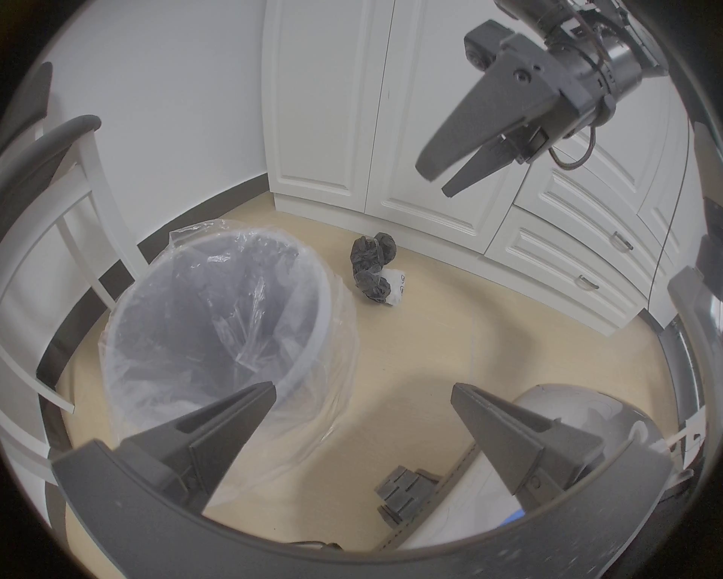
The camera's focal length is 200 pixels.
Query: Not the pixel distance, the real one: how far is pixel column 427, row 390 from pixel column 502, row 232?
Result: 0.470 metres.
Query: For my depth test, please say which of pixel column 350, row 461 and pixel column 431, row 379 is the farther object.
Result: Pixel column 431, row 379.
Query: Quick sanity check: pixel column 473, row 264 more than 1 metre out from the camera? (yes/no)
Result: No.
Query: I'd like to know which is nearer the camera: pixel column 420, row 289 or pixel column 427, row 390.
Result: Pixel column 427, row 390.
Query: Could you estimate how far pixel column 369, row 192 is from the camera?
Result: 0.551 metres.
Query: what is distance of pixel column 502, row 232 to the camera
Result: 0.469 metres.
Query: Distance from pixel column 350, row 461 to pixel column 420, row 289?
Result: 0.429 metres.
